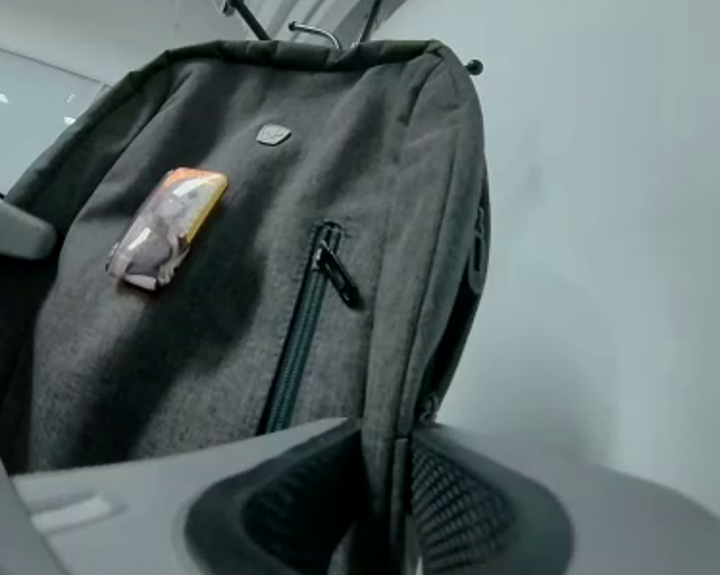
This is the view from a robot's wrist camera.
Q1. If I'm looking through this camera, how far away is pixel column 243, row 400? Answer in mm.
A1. 125 mm

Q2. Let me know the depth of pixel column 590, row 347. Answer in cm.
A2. 25.6 cm

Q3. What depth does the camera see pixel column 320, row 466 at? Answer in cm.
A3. 8.0 cm

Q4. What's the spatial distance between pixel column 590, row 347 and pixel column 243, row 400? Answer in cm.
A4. 32.7 cm

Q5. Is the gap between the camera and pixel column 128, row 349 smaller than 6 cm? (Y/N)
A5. N

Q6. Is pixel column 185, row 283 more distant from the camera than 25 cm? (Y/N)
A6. N

